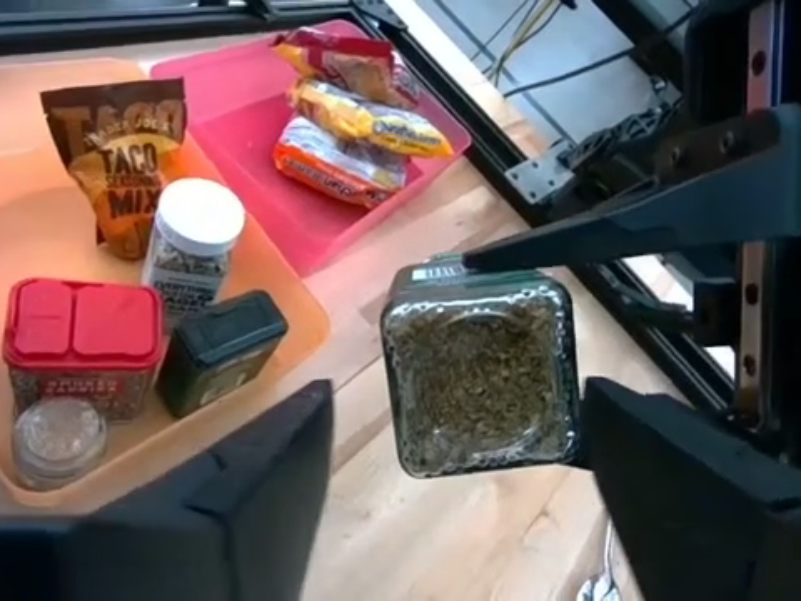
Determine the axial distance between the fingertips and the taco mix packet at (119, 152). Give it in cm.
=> 23.4
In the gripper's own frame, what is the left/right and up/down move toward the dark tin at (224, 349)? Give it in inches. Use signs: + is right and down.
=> [-4.3, 2.5]
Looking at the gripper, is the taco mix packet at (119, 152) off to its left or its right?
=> left
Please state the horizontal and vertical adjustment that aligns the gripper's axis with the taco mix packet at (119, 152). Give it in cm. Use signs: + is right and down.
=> [-18.4, -3.2]
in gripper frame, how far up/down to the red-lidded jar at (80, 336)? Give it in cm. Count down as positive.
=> 4.4
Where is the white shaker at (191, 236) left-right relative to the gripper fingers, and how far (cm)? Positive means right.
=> -12.4
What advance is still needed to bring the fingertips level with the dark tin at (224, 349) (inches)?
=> 6.4
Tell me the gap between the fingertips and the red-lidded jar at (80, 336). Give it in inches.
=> 8.6
